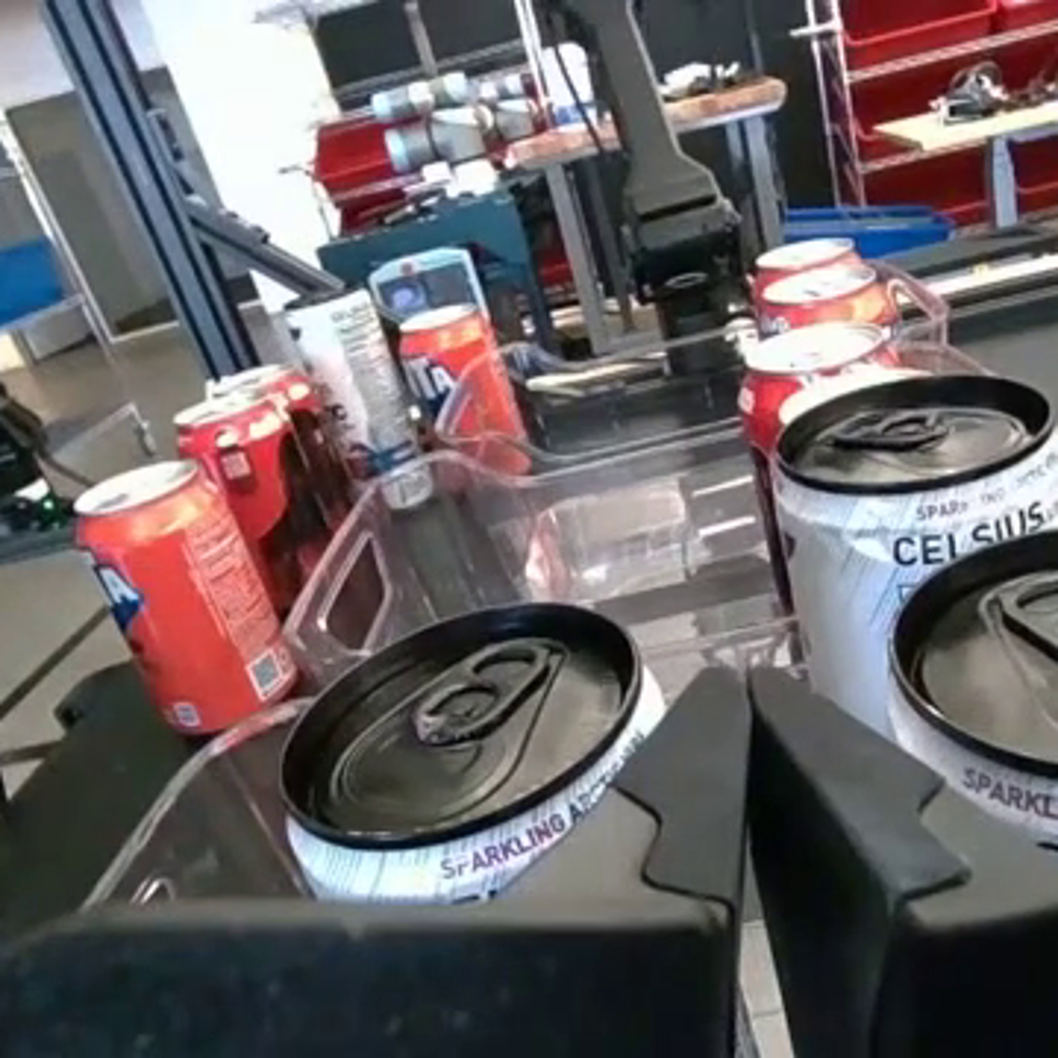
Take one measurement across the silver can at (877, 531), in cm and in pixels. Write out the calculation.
Physical size: about 6.6 cm
Opposite edges: (800, 624), (1003, 381)
Size in pixels = sqrt((1003 - 800)^2 + (624 - 381)^2) = 317 px
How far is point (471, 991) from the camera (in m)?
0.034
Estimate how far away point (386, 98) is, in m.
3.214
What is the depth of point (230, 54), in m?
3.832
